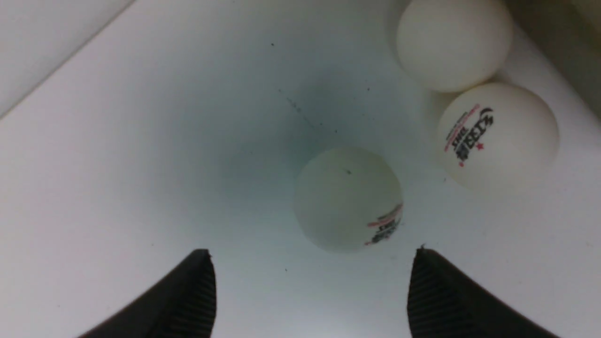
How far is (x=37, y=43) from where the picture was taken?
0.179 meters

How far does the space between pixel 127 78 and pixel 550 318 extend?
0.196 metres

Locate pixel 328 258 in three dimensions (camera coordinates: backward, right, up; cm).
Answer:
(-17.1, 1.1, -3.4)

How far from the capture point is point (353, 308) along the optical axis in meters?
0.168

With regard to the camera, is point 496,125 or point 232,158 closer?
point 496,125

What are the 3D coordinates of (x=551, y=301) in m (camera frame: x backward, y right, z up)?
(-0.166, 0.097, -0.050)

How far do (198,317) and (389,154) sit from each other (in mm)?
103

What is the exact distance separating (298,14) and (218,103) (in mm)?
51

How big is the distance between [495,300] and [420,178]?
0.292 ft

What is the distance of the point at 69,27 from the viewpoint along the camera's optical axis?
0.593 ft

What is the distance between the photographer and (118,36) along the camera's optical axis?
0.181 m

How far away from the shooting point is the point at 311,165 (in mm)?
173

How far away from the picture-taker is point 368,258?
17.0 centimetres

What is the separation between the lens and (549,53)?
0.169 metres

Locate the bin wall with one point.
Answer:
(572,47)

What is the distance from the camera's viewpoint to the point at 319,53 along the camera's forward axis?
179 millimetres

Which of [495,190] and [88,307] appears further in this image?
[88,307]
